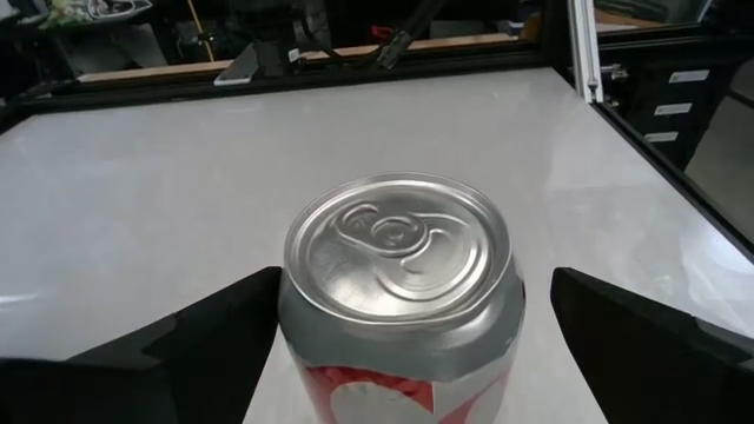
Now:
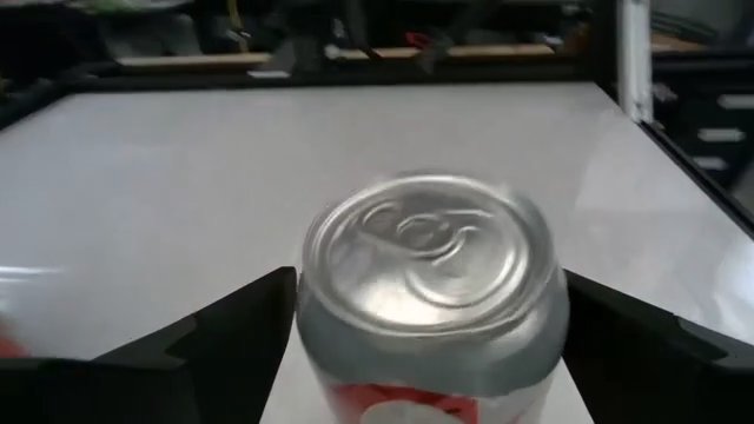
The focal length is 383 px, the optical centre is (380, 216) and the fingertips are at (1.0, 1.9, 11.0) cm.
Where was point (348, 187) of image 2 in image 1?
[318, 189]
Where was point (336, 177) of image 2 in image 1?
[305, 179]
